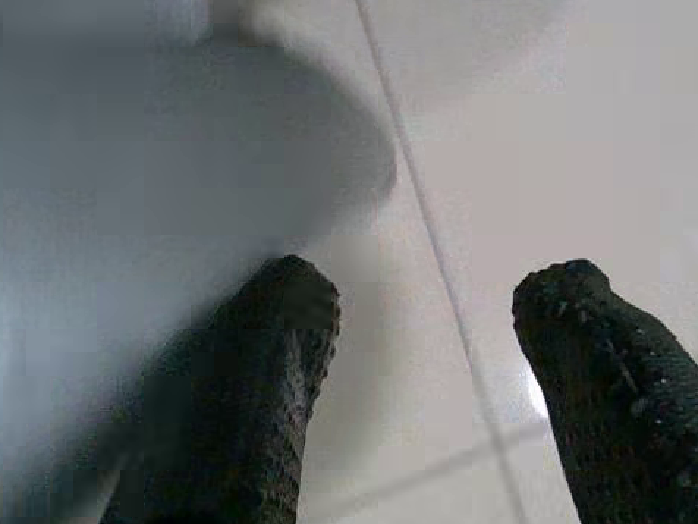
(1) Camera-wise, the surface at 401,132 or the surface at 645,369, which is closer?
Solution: the surface at 645,369
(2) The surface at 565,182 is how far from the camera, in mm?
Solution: 565 millimetres
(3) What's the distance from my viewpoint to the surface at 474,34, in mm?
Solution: 554 millimetres
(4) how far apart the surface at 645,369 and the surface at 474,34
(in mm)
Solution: 547 millimetres
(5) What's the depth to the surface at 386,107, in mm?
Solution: 535 millimetres
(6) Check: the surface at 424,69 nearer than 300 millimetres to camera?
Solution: no
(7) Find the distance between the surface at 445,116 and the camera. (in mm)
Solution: 545 millimetres
